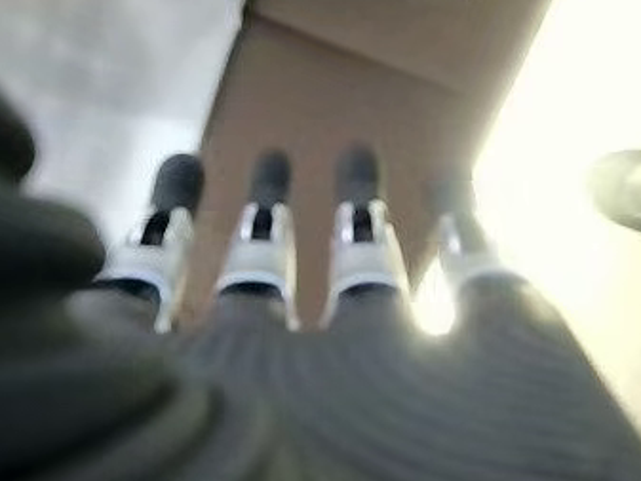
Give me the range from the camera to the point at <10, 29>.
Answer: 28.0 centimeters.
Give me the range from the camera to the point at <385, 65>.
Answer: 31.1 centimeters.
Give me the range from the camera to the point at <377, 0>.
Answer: 30.1 centimeters.
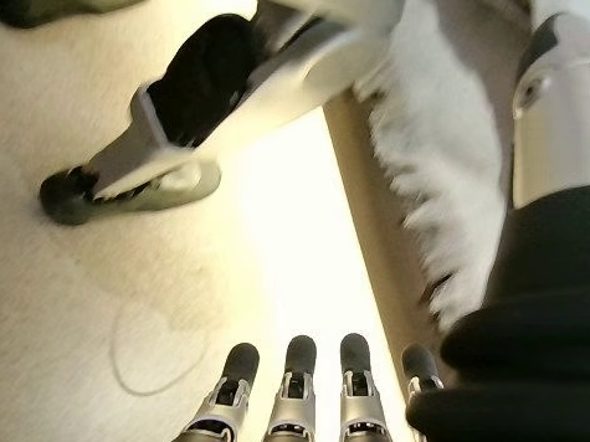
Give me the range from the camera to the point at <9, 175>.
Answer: 40.1 centimeters.
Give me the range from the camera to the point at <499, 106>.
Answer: 25.3 centimeters.
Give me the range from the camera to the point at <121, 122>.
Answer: 43.7 centimeters.
